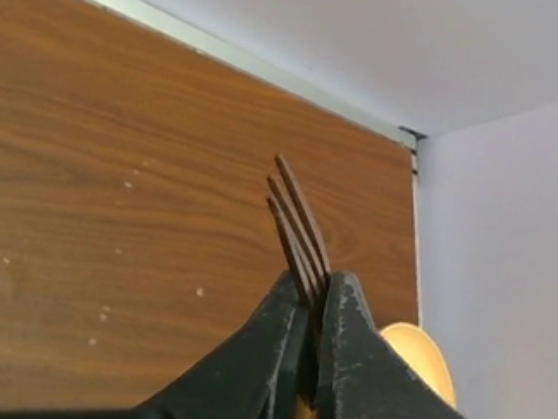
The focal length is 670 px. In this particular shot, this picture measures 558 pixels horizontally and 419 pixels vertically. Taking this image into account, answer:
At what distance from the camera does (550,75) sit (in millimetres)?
743

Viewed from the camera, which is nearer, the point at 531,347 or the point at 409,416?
the point at 409,416

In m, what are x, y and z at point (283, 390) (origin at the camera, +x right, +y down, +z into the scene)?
(0.001, 0.023, 0.086)

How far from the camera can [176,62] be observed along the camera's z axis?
0.619 meters

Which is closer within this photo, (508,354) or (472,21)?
(472,21)

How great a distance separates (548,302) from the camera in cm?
78.0

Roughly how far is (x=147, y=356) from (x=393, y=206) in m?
0.399

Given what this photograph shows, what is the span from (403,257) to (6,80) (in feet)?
1.665

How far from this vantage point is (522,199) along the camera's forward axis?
0.829m

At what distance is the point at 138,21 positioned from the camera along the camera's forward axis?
1.954ft

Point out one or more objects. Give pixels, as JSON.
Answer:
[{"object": "orange plate", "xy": [419, 361]}]

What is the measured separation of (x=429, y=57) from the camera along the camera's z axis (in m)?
0.708

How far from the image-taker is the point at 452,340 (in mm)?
862

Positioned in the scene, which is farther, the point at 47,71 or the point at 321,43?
the point at 321,43

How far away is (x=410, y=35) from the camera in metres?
0.662

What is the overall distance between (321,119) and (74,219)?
0.331 m

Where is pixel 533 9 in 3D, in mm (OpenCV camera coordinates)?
(241, -189, 605)

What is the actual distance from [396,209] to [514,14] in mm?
303
